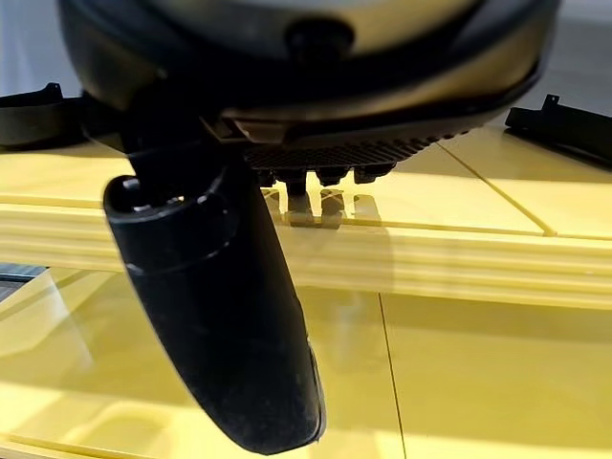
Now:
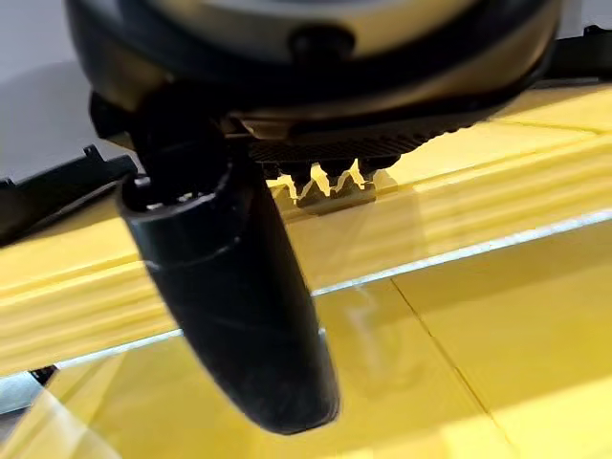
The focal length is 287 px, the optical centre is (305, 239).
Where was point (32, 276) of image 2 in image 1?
[26, 203]
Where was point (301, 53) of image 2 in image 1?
on the gripper
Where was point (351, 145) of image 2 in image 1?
on the gripper
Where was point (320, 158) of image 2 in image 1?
on the gripper
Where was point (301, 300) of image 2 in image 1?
on the gripper
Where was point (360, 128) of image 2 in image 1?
on the gripper
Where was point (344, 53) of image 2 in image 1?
on the gripper
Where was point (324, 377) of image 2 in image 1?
on the gripper
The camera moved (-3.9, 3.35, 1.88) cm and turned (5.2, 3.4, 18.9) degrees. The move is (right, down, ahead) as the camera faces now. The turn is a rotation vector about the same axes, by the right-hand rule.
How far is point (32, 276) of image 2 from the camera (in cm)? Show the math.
Same point in image 1: (26, 203)
Lens distortion: small
With the camera's turn undone = (26, 203) rotated by (-5.2, -3.4, -18.9) degrees = (-3, 329)
Shift in y = 329 - 276 = 53 px
Pixels from centre = 329 - 239 = 90 px
Depth = (focal length × move down - pixels from centre × move ahead) / shift = (287 × 3.35 - 90 × 1.88) / 53 = (961.45 - 169.2) / 53 = 792.25 / 53 = 14.9 cm
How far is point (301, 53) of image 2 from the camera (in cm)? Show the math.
Same point in image 1: it moves with the camera, so can't triangulate
Estimated depth ≈ 4.7 cm
